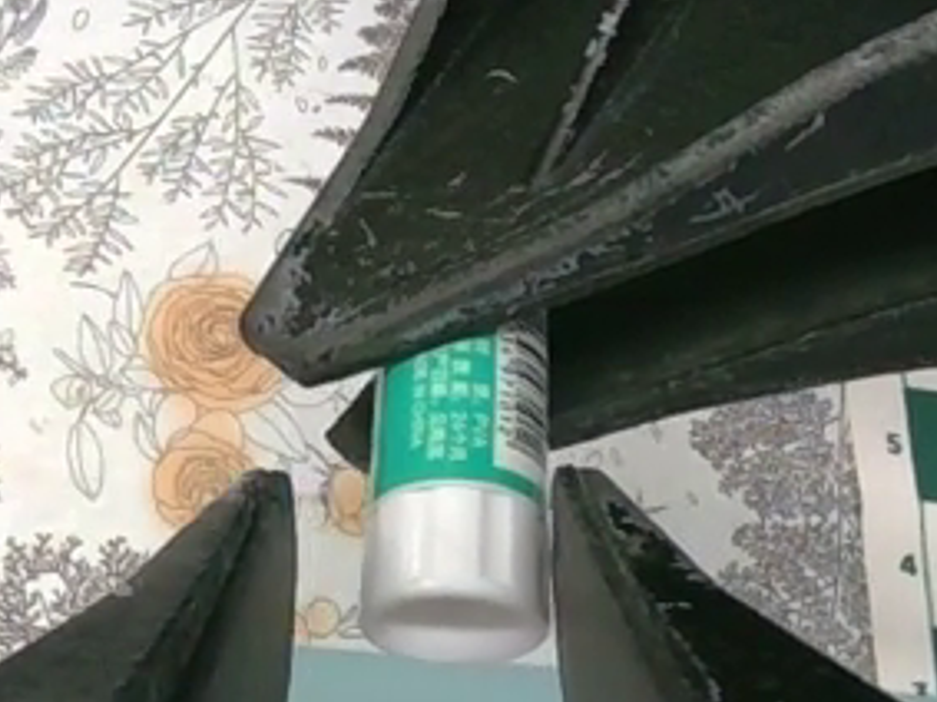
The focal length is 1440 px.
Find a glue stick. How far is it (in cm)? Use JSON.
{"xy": [458, 511], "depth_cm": 14.4}
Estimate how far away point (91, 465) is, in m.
0.362
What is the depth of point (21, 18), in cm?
41.0
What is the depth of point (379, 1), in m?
0.447
